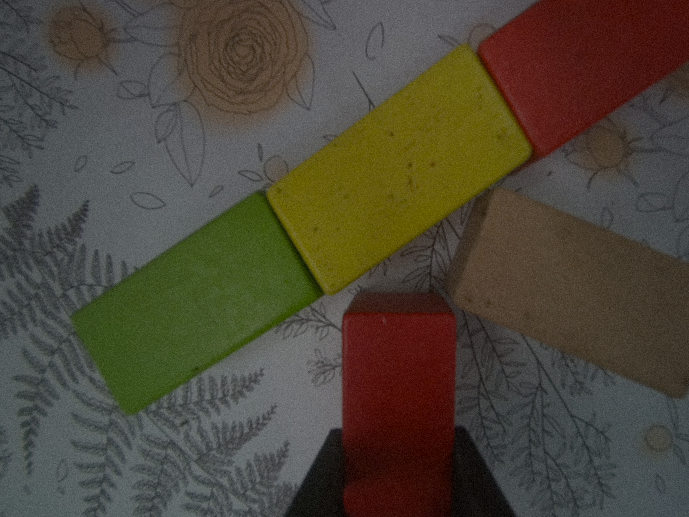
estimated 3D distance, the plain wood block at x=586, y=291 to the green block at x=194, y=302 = 9.8 centimetres.
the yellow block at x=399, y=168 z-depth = 7.9 centimetres.
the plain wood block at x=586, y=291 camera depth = 7.3 centimetres.
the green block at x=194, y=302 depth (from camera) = 9.2 centimetres.
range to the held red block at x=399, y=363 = 8.1 centimetres.
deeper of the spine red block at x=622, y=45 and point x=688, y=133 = Point x=688, y=133.
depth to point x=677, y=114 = 8.9 centimetres.
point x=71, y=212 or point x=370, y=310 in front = Point x=370, y=310.
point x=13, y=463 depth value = 14.5 centimetres.
